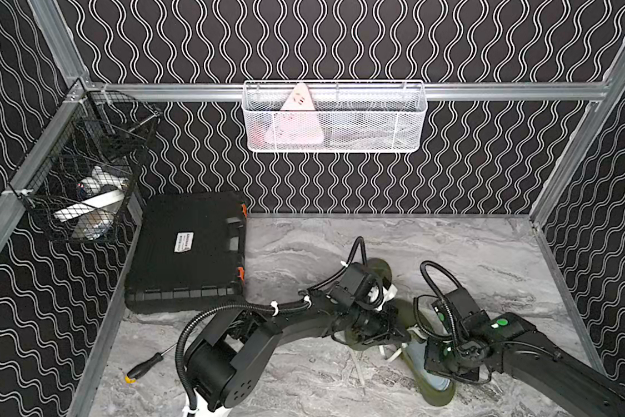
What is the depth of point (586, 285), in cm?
103.6
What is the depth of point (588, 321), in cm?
104.1
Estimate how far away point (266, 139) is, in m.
0.915
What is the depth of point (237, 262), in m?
1.031
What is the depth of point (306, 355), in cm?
95.8
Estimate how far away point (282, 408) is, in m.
0.882
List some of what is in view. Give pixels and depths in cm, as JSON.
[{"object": "black tool case", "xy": [190, 251], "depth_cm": 105.9}, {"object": "screwdriver black yellow handle", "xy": [131, 378], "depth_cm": 90.3}, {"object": "pink triangle card", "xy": [294, 124], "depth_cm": 88.4}, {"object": "white wire basket", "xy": [270, 128], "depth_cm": 89.7}]
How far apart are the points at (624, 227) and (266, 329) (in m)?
0.836
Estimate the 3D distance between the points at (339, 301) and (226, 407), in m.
0.292
